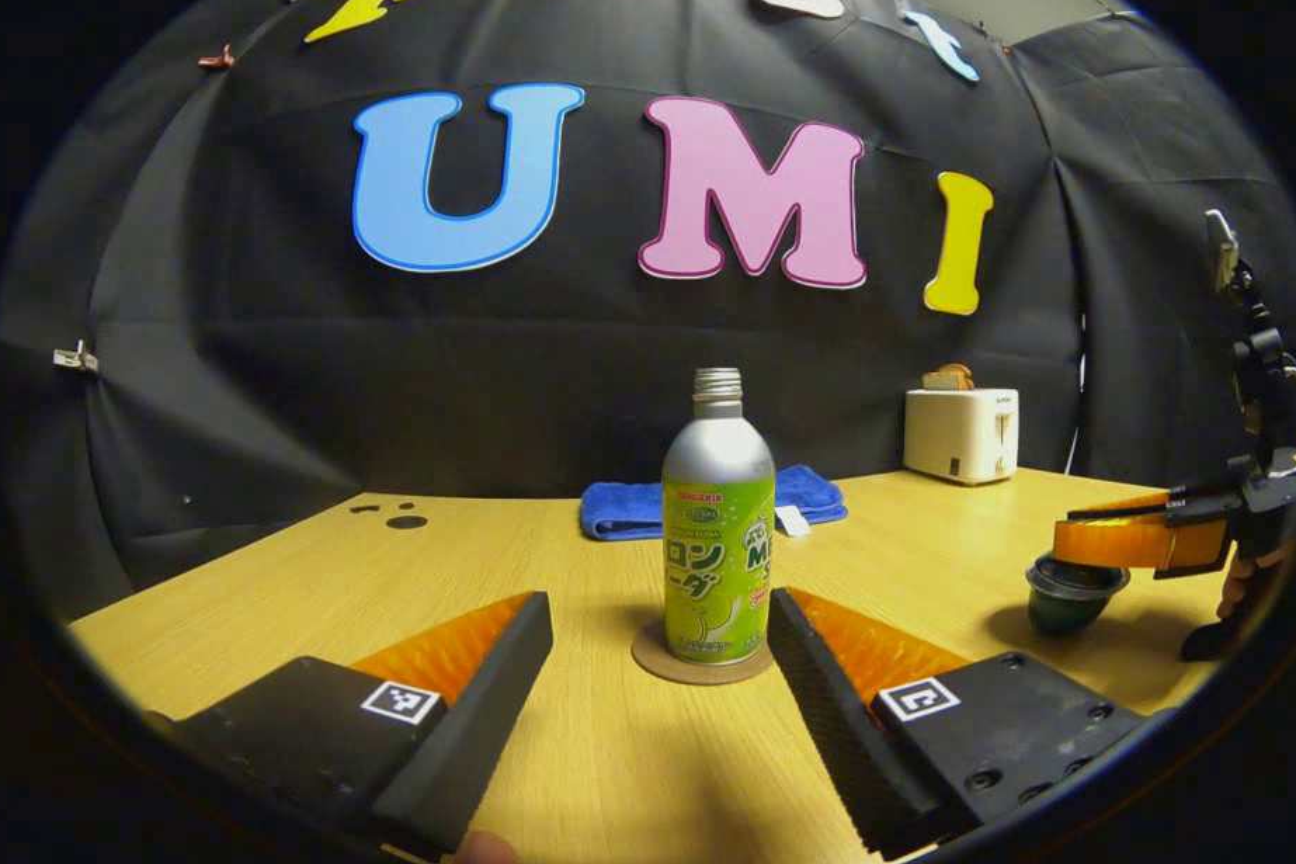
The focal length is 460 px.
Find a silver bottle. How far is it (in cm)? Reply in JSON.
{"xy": [718, 537], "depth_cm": 22.2}
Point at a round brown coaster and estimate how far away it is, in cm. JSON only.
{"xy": [708, 673], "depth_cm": 22.0}
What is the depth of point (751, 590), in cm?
22.7
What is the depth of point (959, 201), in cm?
71.9
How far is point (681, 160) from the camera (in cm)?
61.5
